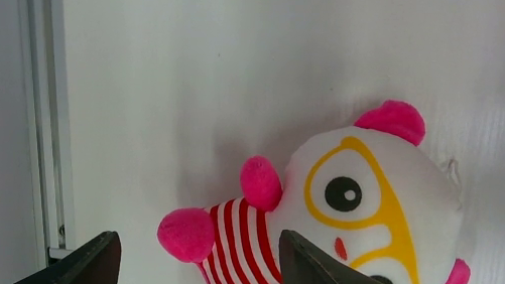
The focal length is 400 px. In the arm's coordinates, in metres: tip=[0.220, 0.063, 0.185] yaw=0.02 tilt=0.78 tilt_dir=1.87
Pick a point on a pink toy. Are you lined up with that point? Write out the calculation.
Pink toy: at (364, 194)
Spot straight below the gripper: (245, 199)
Error right in the image ~ 0.068 m
Error up in the image ~ 0.008 m
Image right, in the arm's axes = (cos(yaw), sin(yaw)) = (cos(0.02), sin(0.02)) = (1.000, 0.020)
Image up, in the arm's axes = (-sin(yaw), cos(yaw)) = (-0.020, 1.000)
Move = error right * image right + error up * image up = 0.068 * (1.000, 0.020) + 0.008 * (-0.020, 1.000) = (0.068, 0.009) m
Target = tip + move = (0.220, 0.063) + (0.068, 0.009) = (0.288, 0.072) m
Length of the move = sqrt(0.068**2 + 0.009**2) = 0.069 m
Lined up (within 0.02 m)? 0.069 >= 0.02, so no
